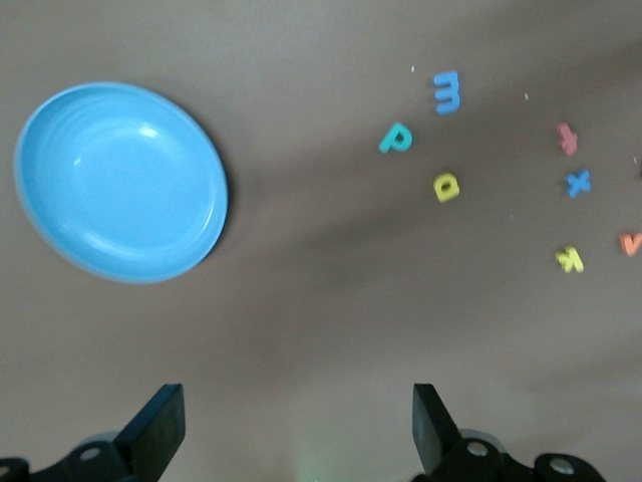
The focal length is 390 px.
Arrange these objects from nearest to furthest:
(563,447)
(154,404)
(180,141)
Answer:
1. (154,404)
2. (180,141)
3. (563,447)

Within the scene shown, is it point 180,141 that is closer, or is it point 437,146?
point 180,141

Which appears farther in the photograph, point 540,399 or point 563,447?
point 563,447

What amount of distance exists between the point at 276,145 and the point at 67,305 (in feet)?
1.008

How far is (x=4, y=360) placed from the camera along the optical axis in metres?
0.469

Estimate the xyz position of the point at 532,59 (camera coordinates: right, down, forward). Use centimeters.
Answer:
(20.5, -18.3, 38.0)

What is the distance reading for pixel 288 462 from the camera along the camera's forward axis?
1.839 feet

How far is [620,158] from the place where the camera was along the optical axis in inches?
16.61

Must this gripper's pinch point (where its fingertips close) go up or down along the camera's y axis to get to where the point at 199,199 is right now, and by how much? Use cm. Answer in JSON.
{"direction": "up", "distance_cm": 11.0}

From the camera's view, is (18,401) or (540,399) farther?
(540,399)

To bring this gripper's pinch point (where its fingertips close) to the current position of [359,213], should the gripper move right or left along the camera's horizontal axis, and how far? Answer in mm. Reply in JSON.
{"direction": "right", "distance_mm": 49}

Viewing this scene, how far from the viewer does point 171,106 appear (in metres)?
0.348

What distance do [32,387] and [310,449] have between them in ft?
1.220

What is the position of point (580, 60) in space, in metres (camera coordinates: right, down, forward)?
(0.254, -0.183, 0.383)

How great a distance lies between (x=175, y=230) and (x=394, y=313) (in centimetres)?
27.2

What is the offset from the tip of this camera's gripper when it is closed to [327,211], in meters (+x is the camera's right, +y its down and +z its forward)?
(0.014, -0.099, 0.259)

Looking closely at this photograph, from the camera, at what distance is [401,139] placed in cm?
39.9

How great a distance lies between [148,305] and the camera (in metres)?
0.453

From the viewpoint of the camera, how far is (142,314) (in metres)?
0.457

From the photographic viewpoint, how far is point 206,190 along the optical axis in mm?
396

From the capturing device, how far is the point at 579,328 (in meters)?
0.504

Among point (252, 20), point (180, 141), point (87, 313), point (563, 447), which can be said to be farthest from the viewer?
point (563, 447)

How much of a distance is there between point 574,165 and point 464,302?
196mm

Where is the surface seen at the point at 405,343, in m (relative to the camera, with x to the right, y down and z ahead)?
(0.104, 0.125, 0.495)

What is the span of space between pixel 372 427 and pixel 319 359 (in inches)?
5.53

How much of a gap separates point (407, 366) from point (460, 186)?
0.241 meters

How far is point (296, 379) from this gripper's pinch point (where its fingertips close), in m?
0.360
